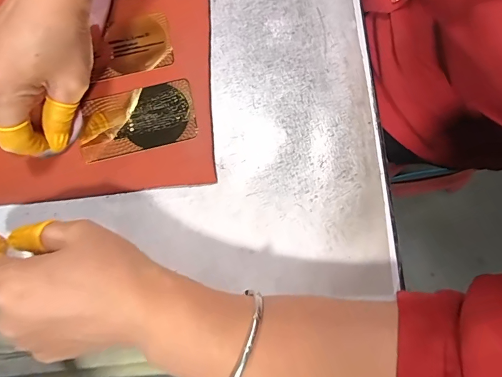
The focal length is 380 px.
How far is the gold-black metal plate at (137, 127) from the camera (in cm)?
28.2
